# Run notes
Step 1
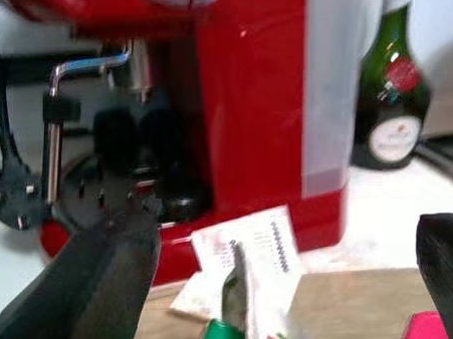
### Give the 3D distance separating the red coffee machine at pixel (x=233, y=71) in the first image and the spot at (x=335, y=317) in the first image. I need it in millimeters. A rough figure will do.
Somewhere around 170 mm.

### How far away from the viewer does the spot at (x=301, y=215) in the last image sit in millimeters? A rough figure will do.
That's 312 mm.

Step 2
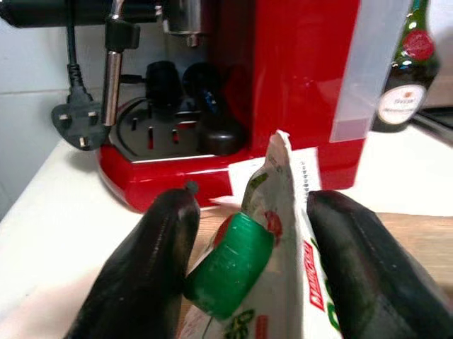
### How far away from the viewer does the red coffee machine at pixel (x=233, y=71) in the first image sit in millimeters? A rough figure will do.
258 mm, roughly.

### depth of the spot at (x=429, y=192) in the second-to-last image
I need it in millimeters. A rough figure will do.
About 409 mm.

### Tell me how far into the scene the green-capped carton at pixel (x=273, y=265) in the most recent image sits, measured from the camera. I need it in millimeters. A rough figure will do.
About 82 mm.

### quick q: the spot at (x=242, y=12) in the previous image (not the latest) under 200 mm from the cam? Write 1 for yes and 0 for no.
0

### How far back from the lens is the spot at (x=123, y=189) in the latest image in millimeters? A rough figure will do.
That's 233 mm.

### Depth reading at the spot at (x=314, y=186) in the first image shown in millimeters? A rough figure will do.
Somewhere near 307 mm.

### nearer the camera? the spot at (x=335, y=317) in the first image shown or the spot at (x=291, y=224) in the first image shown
That's the spot at (x=335, y=317) in the first image shown.

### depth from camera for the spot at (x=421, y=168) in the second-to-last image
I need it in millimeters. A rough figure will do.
About 454 mm.

